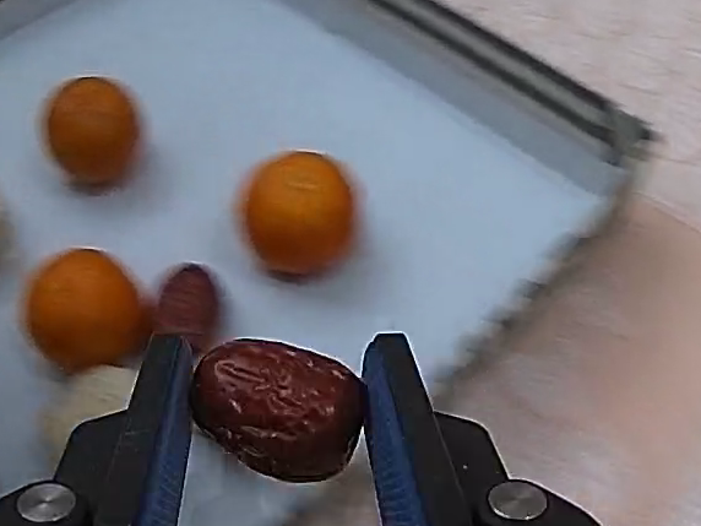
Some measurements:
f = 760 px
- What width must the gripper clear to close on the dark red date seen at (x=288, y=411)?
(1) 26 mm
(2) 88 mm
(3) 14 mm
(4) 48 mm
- (1)
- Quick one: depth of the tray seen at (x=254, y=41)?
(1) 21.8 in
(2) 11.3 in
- (2)
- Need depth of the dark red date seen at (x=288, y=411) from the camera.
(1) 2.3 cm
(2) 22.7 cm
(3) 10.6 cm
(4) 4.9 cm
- (3)
